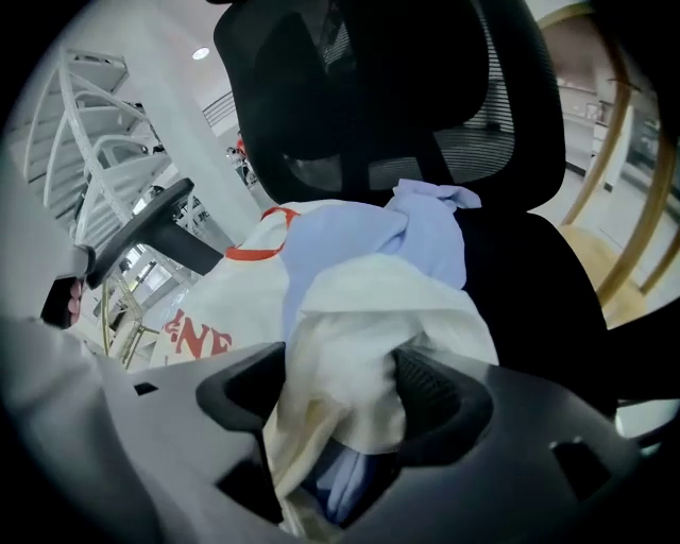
Give the depth of pixel [337, 148] relative to the camera.
1: 7.9 in
2: 5.0 in
Answer:
1: 7.9 in
Give the depth of pixel [317, 197] relative to the camera.
1: 5.9 in
2: 11.0 in
Answer:
2: 11.0 in
Give the depth of pixel [203, 186] relative to the camera.
1: 27.6 in
2: 98.9 in
3: 52.2 in
4: 14.6 in
Answer:
1: 27.6 in
Give the depth of pixel [196, 245] relative to the camera.
1: 5.2 in
2: 9.5 in
Answer:
2: 9.5 in
Give the depth of pixel [324, 126] relative to the camera.
1: 7.2 in
2: 15.8 in
3: 10.7 in
Answer:
1: 7.2 in
Give the depth of pixel [398, 209] relative to the camera.
1: 6.6 in
2: 3.3 in
Answer:
1: 6.6 in
